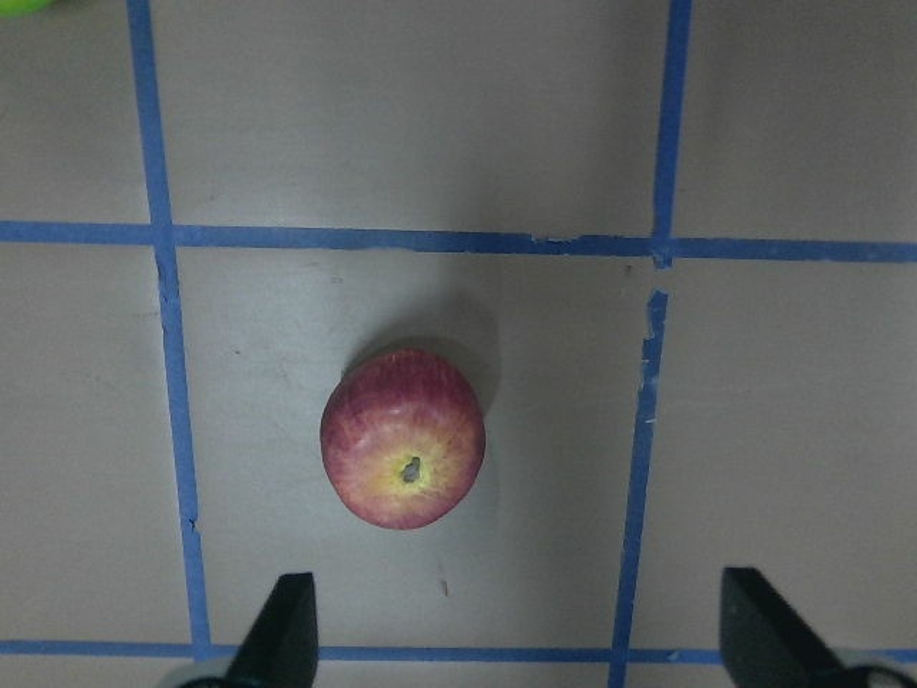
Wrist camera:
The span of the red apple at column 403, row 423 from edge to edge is seventy-two millimetres.
